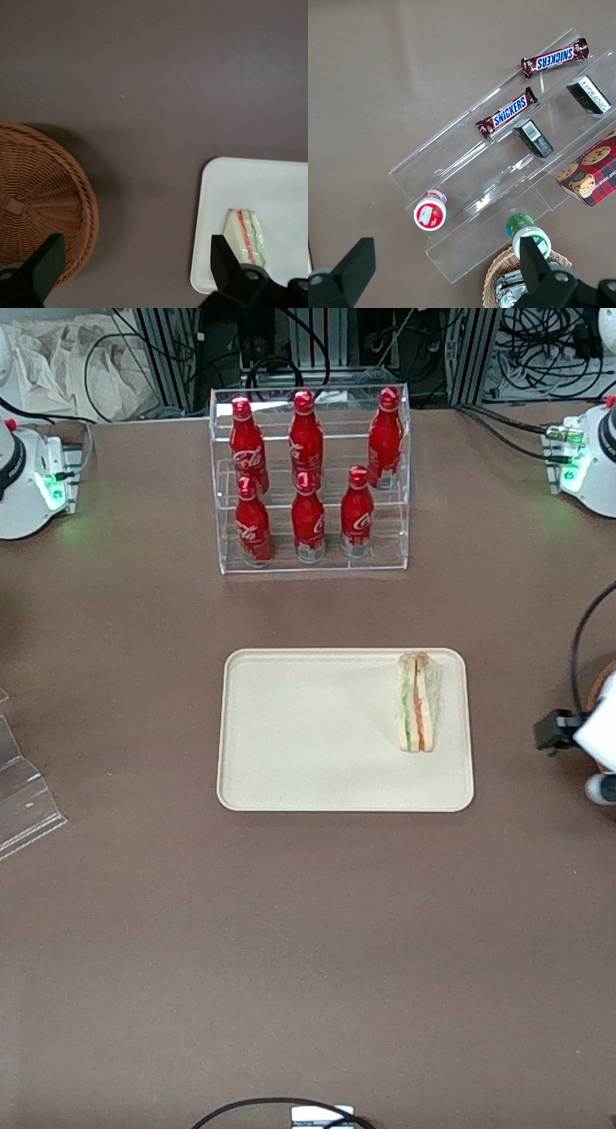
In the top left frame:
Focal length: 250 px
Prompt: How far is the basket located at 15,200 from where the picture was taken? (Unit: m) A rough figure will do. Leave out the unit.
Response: 0.42

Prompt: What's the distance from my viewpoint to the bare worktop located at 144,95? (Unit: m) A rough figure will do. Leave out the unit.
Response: 0.39

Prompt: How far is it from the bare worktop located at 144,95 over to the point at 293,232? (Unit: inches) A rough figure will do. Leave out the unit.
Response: 14

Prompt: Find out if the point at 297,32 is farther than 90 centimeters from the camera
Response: No.

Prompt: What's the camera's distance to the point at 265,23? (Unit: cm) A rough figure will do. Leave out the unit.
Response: 37

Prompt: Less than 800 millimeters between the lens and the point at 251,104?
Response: Yes.

